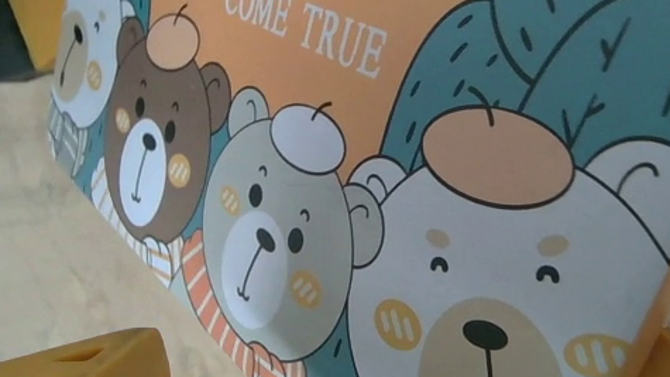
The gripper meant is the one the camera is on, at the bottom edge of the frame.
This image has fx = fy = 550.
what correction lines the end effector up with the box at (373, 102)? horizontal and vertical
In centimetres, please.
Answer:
left 0.6, up 4.3
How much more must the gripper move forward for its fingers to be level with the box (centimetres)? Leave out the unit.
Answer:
1.2
